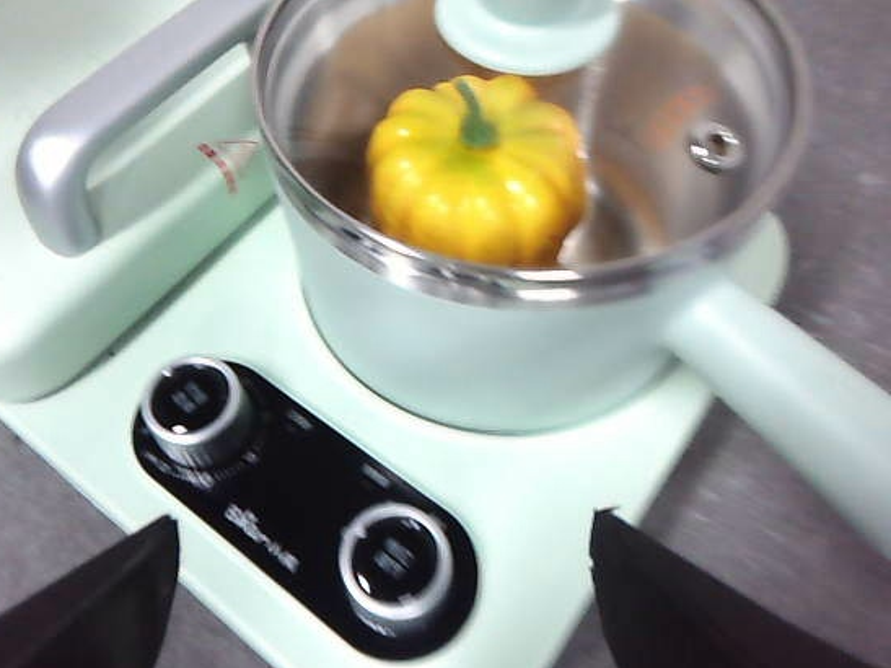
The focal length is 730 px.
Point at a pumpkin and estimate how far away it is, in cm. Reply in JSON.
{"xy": [476, 168], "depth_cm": 25.0}
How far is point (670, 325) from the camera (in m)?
0.209
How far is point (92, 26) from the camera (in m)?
0.324
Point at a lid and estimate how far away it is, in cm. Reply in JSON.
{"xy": [533, 21], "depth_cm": 19.3}
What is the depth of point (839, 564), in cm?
28.3
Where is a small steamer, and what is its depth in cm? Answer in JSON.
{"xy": [499, 339], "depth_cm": 20.1}
